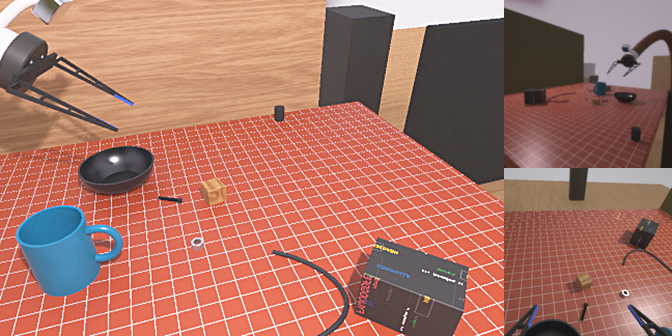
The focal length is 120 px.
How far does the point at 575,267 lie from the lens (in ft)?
1.16

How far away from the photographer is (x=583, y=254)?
1.313 feet

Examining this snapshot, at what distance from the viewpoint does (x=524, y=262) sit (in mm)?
337

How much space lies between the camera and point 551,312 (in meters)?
0.25

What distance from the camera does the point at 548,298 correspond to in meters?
0.27

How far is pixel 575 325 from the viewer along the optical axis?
24.1 centimetres

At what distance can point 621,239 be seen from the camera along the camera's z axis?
49.5 centimetres

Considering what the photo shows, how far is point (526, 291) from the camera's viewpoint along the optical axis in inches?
10.79

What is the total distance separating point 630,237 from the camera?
0.51 metres
